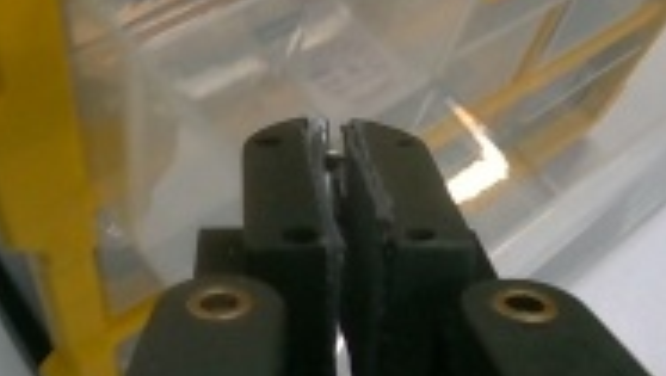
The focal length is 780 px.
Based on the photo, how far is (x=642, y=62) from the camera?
197 mm

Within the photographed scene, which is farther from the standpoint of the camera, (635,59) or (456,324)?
(635,59)

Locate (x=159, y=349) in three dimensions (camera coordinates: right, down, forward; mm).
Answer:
(-16, 15, 72)

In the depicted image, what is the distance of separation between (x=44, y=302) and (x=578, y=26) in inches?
6.99

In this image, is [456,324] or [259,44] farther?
[259,44]

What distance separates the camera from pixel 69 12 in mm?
147

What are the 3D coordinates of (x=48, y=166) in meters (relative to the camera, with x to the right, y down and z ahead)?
(-0.067, -0.005, 0.179)

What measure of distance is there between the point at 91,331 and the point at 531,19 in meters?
0.174

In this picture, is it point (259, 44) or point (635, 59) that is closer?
point (259, 44)

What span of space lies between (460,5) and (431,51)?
1.5 cm

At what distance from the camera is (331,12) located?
173mm

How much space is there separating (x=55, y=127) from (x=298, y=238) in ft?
0.331

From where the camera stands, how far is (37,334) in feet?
0.941

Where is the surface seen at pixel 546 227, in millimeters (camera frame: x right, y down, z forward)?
(39, 7, 145)

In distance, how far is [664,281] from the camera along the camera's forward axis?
0.501 metres

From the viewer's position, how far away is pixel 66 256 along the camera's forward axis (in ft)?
0.702

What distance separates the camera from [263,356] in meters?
0.071

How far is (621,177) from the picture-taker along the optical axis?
155 mm

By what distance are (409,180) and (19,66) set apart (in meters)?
0.090

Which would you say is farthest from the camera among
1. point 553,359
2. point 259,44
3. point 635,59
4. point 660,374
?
point 660,374

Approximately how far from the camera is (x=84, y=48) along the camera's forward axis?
0.151m

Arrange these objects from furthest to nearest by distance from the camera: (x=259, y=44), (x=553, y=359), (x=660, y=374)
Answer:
(x=660, y=374) → (x=259, y=44) → (x=553, y=359)

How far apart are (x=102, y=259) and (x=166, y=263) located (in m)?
0.063
